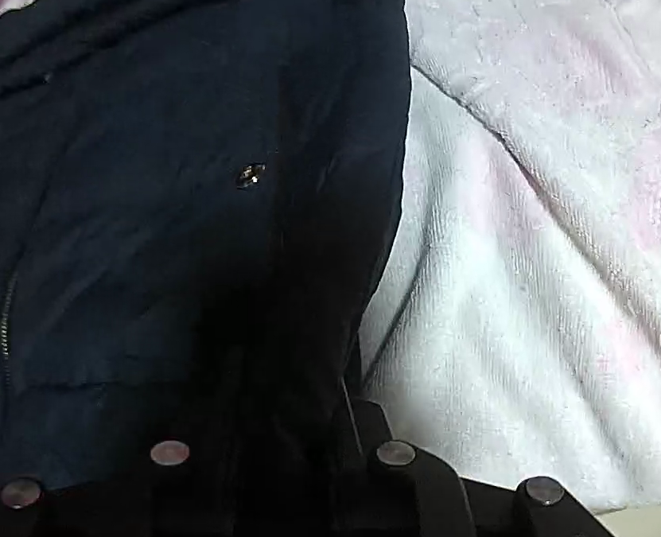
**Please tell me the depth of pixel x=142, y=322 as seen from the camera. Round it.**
0.19 m

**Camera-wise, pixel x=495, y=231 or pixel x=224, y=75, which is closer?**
Pixel x=495, y=231

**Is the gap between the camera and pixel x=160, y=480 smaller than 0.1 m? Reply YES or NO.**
YES

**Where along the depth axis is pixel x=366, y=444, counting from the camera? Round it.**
0.09 m

